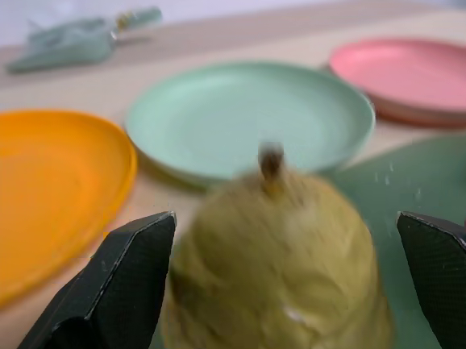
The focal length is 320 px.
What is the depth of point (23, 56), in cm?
40.4
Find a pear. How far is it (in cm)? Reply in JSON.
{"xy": [274, 274], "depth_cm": 7.1}
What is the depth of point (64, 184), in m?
0.213
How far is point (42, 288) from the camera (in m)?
0.154
